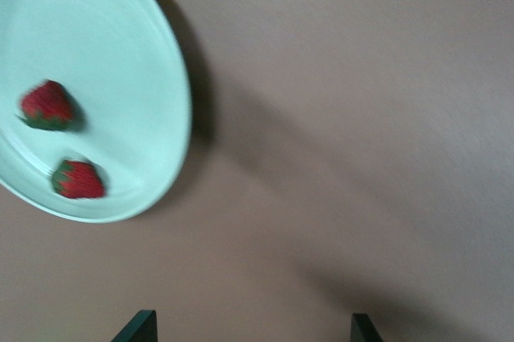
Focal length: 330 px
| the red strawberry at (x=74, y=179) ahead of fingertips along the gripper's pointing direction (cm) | 9.2 |
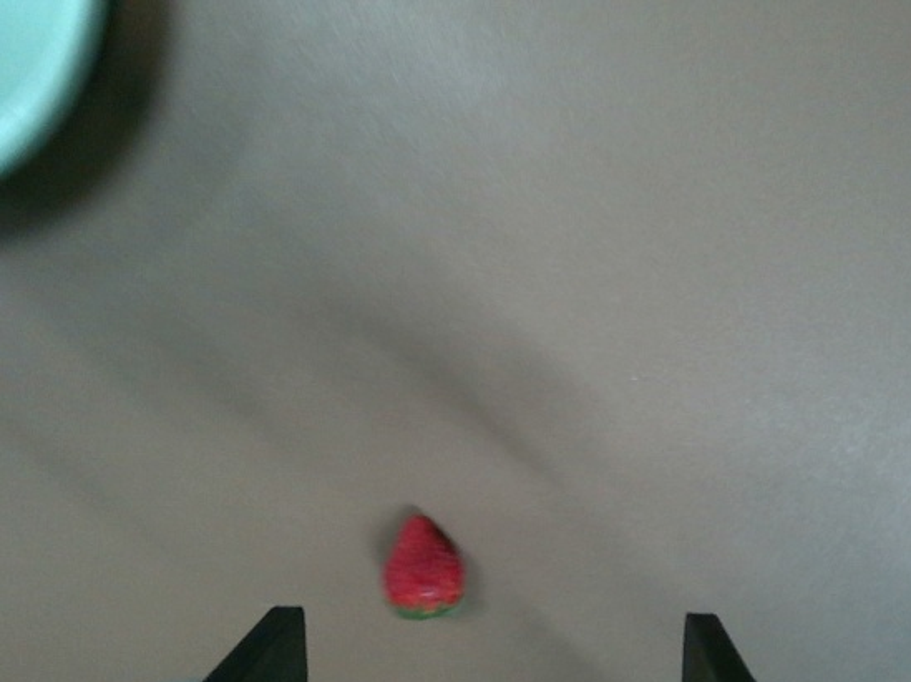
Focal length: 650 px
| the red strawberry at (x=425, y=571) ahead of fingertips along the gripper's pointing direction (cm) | 7.1 |
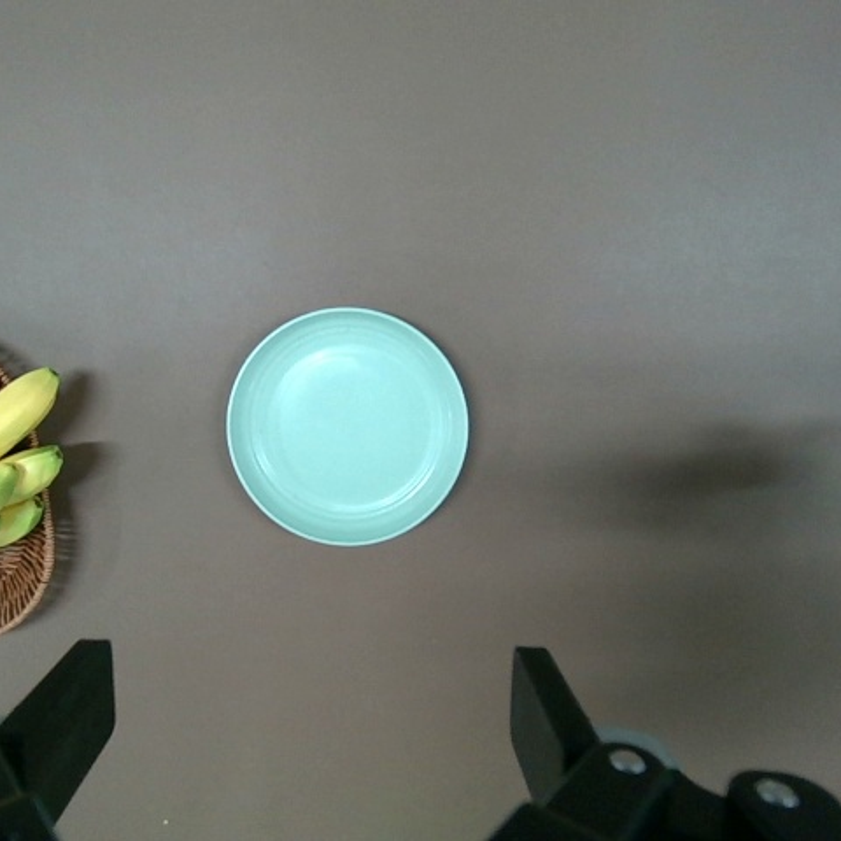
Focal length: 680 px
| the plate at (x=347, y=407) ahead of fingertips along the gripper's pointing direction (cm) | 41.7 |
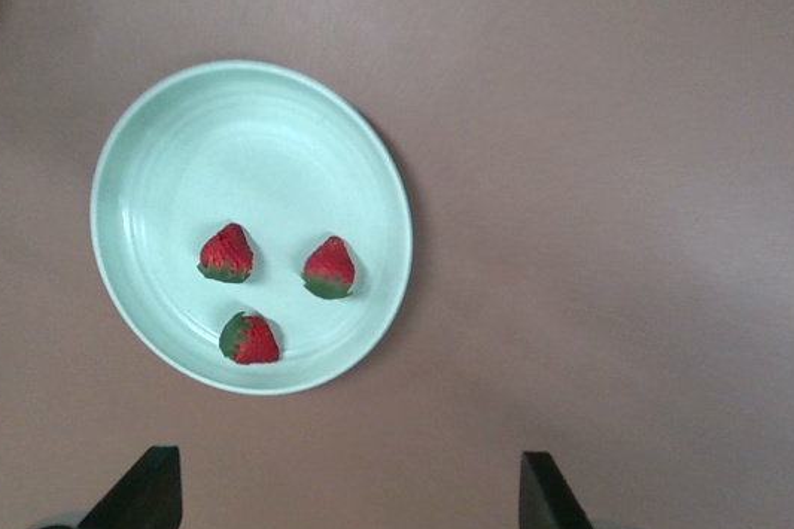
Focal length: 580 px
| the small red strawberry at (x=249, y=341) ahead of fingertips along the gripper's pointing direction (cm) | 18.9 |
